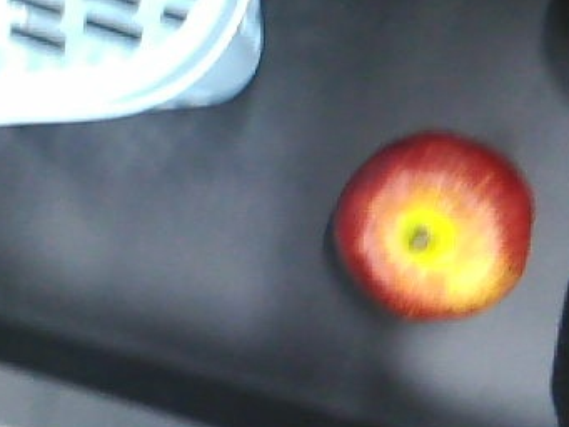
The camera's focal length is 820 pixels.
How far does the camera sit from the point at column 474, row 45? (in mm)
389

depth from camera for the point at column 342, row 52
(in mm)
398

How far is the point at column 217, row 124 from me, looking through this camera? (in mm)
405

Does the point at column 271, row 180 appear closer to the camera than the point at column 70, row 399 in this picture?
no

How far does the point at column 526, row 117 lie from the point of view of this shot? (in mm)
383

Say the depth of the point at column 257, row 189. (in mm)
398

